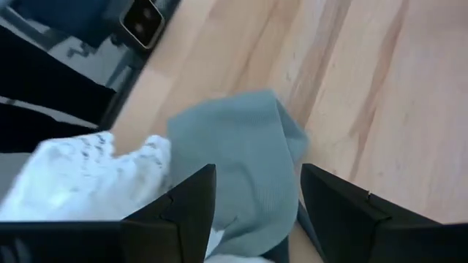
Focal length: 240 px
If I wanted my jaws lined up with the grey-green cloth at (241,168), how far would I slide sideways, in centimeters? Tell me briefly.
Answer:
Roughly 0.6cm left.
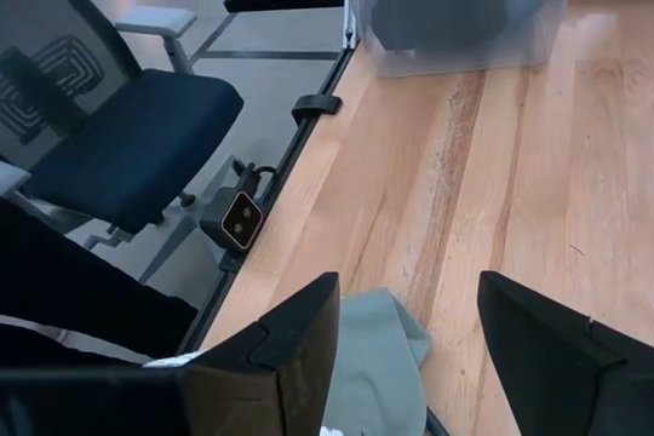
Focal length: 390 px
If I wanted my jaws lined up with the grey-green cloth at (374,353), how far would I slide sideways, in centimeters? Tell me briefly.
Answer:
Roughly 0.8cm left.
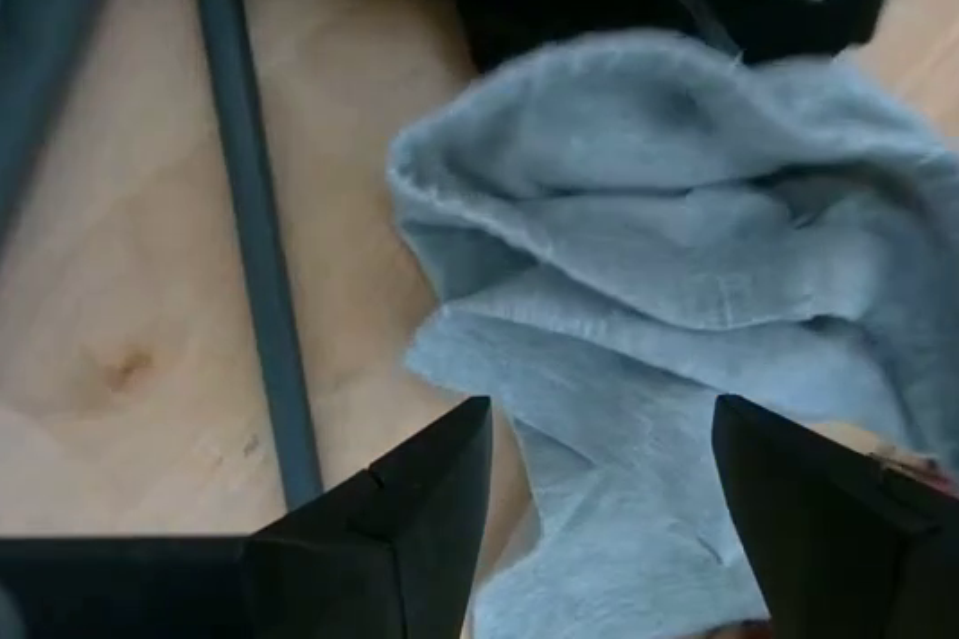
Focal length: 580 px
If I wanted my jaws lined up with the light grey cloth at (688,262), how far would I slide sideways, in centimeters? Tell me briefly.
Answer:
Roughly 2.2cm right.
